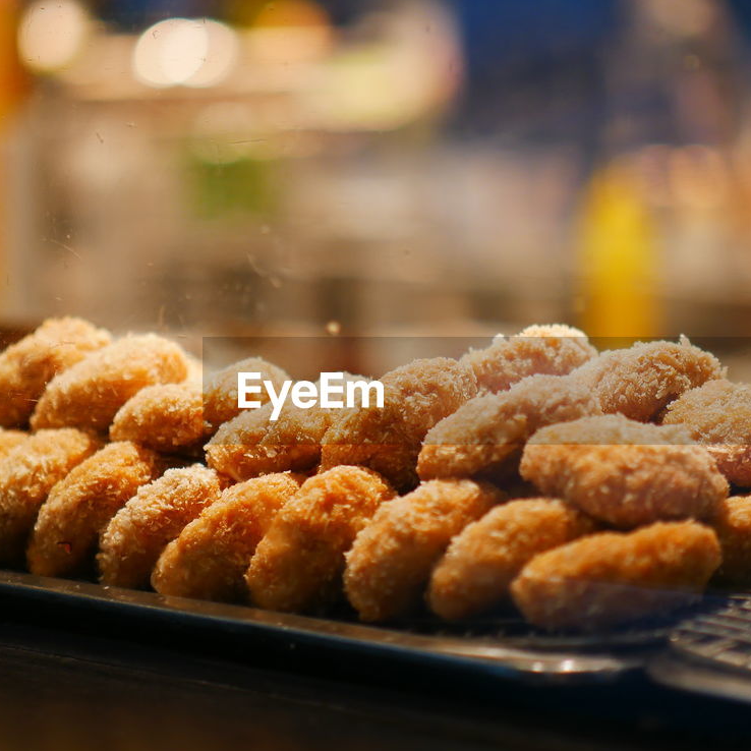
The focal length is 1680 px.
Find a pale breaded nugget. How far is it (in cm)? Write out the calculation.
Position in the image: (616, 575)
Edges: (512, 598), (717, 552)
Size in the image = sqrt((717 - 512)**2 + (598 - 552)**2) = 210 px
True size ~ 8.5 cm
Depth = focal length * true size / size in the image = 1680 * 8.5 / 210 = 68.0 cm
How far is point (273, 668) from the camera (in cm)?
72.0
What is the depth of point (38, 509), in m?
0.808
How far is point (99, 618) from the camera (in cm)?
75.1
